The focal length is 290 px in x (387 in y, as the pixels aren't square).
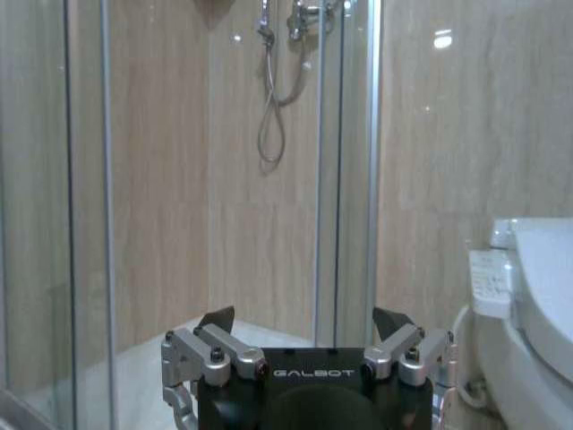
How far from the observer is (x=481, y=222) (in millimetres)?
949

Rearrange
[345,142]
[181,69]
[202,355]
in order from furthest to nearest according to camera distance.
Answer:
[181,69], [345,142], [202,355]

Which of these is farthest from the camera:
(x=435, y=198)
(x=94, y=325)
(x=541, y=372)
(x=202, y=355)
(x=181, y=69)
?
(x=181, y=69)

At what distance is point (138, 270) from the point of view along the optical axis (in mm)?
1156

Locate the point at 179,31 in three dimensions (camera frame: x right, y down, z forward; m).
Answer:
(-0.506, -0.638, 1.307)

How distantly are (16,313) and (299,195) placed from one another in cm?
94.6

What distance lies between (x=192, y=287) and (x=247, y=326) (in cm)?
30.9

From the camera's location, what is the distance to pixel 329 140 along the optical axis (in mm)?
768

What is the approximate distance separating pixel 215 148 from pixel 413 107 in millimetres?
906

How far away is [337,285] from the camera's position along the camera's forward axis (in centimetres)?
80.1

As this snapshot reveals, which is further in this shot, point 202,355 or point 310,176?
point 310,176

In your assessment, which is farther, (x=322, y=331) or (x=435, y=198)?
(x=435, y=198)

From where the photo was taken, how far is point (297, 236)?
1251 millimetres

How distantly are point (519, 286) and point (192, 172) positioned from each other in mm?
1263

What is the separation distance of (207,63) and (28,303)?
1062 mm

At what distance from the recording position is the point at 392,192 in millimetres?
1077

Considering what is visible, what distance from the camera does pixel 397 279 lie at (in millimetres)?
1080

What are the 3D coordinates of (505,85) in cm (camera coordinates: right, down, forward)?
(66.0, -31.4, 90.3)

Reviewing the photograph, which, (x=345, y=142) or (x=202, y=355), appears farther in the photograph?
(x=345, y=142)

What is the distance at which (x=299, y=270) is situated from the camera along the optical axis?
4.092 ft

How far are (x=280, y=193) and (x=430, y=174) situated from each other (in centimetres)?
59.4

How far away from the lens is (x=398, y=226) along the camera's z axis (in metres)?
1.07

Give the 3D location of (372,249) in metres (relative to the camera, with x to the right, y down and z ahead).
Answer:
(0.308, 0.081, 1.111)
